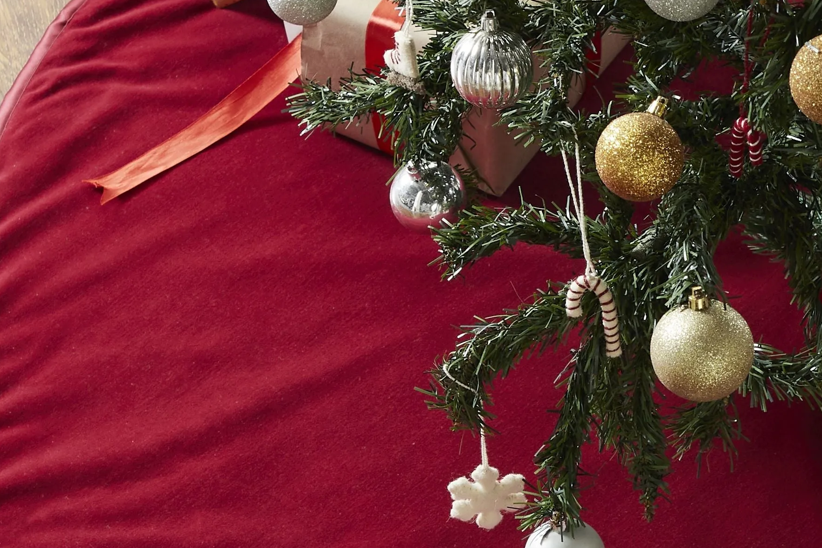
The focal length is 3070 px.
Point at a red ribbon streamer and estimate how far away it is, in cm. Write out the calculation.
Location: (208, 125)
Edge pixels: (100, 200), (300, 59)
Size in pixels = √((300 - 100)² + (200 - 59)²) = 245 px
Real size ≈ 19.0 cm
Distance from the camera = focal length · real size / size in pixels = 3070 · 19.0 / 245 = 238.1 cm
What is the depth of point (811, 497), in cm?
215.5
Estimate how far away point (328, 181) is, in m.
2.36
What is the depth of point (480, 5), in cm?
175.0
